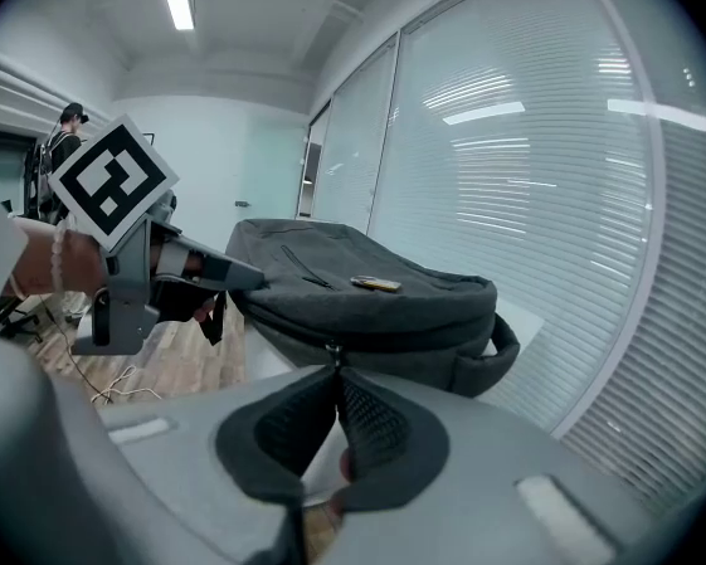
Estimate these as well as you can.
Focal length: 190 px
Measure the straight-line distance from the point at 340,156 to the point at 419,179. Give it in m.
Approximately 0.99 metres
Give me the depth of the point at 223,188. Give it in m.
Approximately 2.13 metres
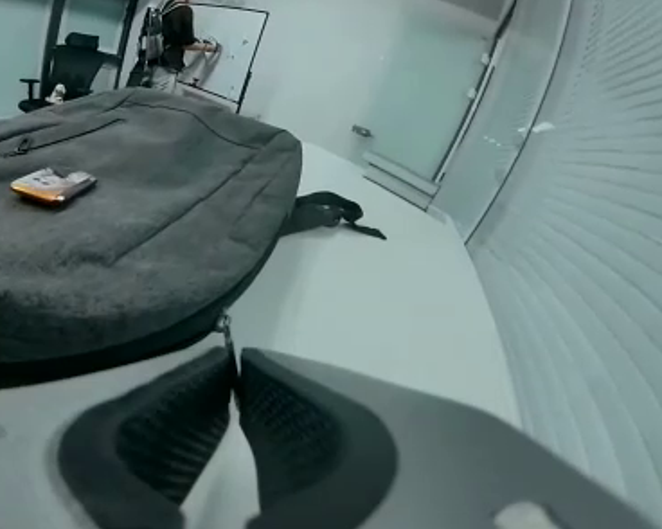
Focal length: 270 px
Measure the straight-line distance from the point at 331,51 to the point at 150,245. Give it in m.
Approximately 3.16 metres
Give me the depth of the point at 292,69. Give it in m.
Approximately 2.54 metres
